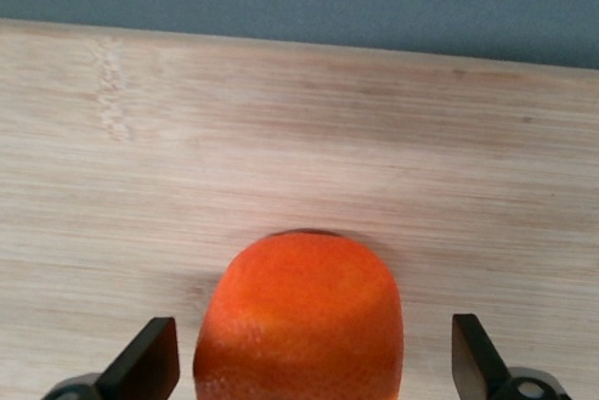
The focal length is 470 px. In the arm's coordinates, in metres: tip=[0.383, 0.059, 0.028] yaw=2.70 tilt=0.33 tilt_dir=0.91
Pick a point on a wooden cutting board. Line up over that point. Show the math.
Wooden cutting board: pixel (552, 202)
Spot straight below the gripper: (316, 346)
Error right in the image ≈ 0.080 m
Error up in the image ≈ 0.047 m
Image right, in the arm's axes = (cos(yaw), sin(yaw)) = (cos(2.70), sin(2.70)) = (-0.904, 0.427)
Image up, in the arm's axes = (-sin(yaw), cos(yaw)) = (-0.427, -0.904)
Move = error right × image right + error up × image up = 0.080 × (-0.904, 0.427) + 0.047 × (-0.427, -0.904) = (-0.092, -0.008) m
New position = tip + move = (0.383, 0.059) + (-0.092, -0.008) = (0.291, 0.051) m
Distance to move = √((-0.092)² + (-0.008)²) = 0.092 m
Already lined up (within 0.02 m)? 0.092 ≥ 0.02, so no
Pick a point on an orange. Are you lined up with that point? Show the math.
Orange: pixel (298, 356)
Spot straight below the gripper: (316, 346)
Error right in the image ≈ -0.001 m
Error up in the image ≈ 0.023 m (measured parallel to the ground, though from here the point appears below the landing spot)
Image right, in the arm's axes = (cos(yaw), sin(yaw)) = (cos(2.70), sin(2.70)) = (-0.904, 0.427)
Image up, in the arm's axes = (-sin(yaw), cos(yaw)) = (-0.427, -0.904)
Move = error right × image right + error up × image up = -0.001 × (-0.904, 0.427) + 0.023 × (-0.427, -0.904) = (-0.009, -0.021) m
New position = tip + move = (0.383, 0.059) + (-0.009, -0.021) = (0.374, 0.038) m
Distance to move = √((-0.009)² + (-0.021)²) = 0.023 m
Lined up (within 0.02 m)? 0.023 ≥ 0.02, so no
